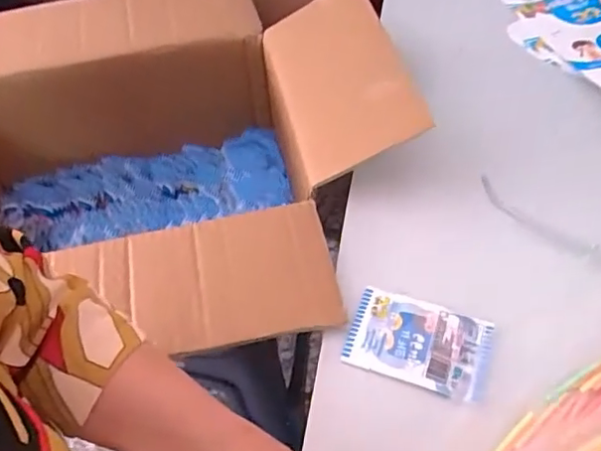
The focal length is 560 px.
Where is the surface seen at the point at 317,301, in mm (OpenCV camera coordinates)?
(13, 60, 440)

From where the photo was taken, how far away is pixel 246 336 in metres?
0.43

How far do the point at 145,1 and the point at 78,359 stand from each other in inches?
20.48

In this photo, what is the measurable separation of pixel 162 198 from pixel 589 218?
503mm

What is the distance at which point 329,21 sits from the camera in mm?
549

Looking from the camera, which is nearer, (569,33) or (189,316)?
(189,316)

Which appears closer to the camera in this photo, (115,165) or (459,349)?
(459,349)

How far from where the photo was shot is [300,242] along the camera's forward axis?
18.68 inches

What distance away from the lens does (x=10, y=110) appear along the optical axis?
659 mm

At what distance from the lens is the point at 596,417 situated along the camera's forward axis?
0.39 m

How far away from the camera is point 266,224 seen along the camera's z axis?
1.593ft

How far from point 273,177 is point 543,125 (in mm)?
332

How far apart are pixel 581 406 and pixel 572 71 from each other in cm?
37.1

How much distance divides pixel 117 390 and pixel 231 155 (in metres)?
0.50

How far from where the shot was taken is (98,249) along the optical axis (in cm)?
47.5

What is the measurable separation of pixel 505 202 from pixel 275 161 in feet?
1.05

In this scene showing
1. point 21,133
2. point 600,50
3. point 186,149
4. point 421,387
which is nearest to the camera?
point 421,387

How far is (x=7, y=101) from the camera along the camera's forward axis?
64.7 cm

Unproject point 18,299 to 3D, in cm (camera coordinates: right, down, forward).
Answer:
(-14.9, 3.9, 29.4)

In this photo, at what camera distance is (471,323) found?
43.8 cm

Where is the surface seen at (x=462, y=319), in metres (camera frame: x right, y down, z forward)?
(0.126, 0.073, 0.440)

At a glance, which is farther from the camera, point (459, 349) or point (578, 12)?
point (578, 12)

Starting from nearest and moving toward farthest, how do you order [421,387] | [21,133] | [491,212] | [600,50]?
[421,387]
[491,212]
[600,50]
[21,133]
